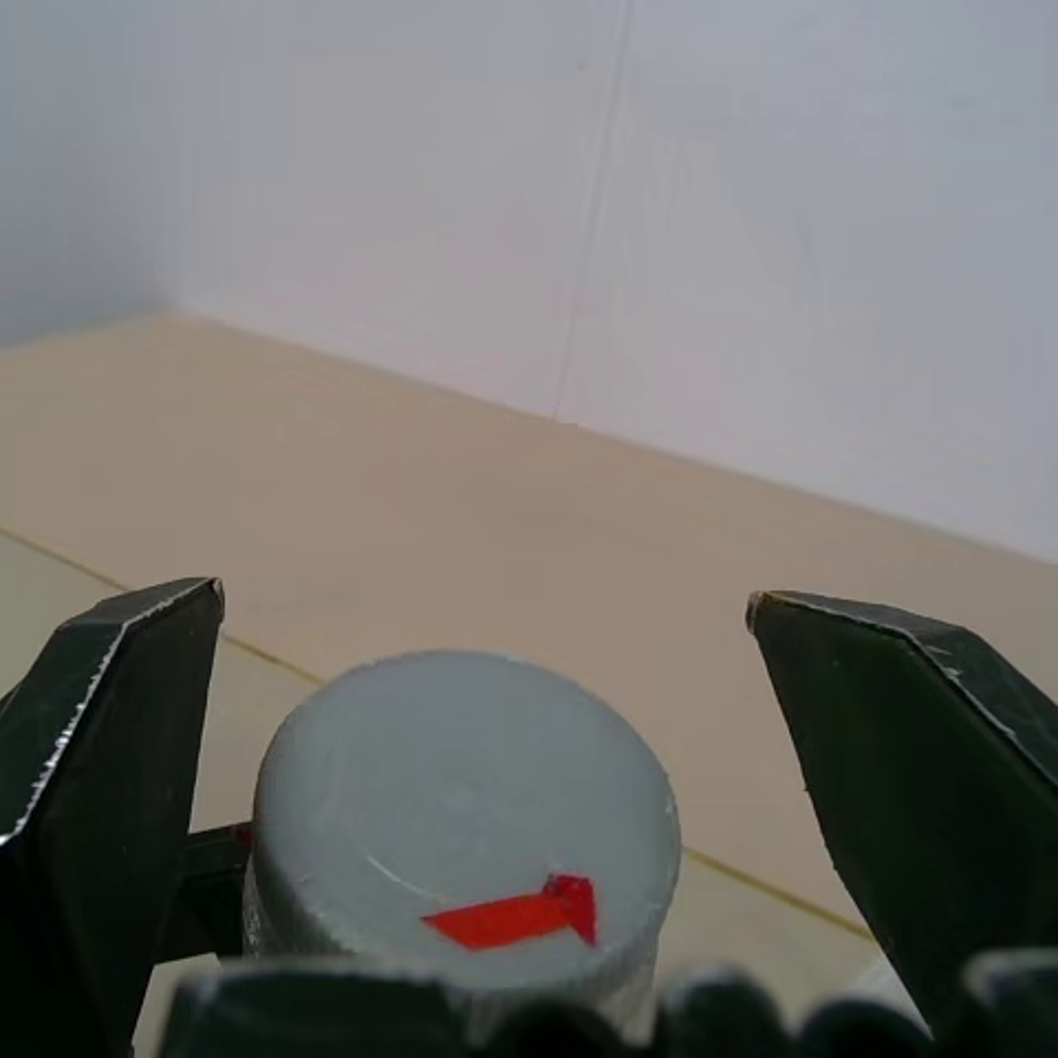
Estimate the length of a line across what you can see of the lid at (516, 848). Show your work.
Physical size ≈ 3.9 cm
Edge pixels: (257, 787), (676, 886)
Apparent size = sqrt((676 - 257)^2 + (886 - 787)^2) = 431 px
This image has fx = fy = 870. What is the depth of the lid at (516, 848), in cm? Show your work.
Depth = focal length * physical size / apparent size = 870 * 3.9 / 431 = 7.9 cm
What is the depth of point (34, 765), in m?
0.061
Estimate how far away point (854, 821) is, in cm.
8.2
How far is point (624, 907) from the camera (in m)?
0.071
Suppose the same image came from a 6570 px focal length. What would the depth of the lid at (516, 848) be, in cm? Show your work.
Depth = focal length * physical size / apparent size = 6570 * 3.9 / 431 = 59.5 cm
